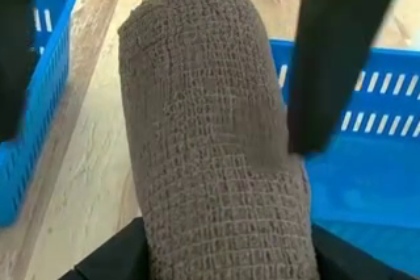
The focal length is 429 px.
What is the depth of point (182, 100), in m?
0.092
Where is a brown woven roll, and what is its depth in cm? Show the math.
Location: (211, 146)
Endpoints: (140, 203), (307, 184)
Size in the image = sqrt((307 - 140)^2 + (203 - 184)^2) = 168 px
Physical size: about 3.6 cm
Depth = focal length * physical size / size in the image = 429 * 3.6 / 168 = 9.2 cm
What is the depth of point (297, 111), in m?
0.075
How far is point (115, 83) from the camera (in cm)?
29.0
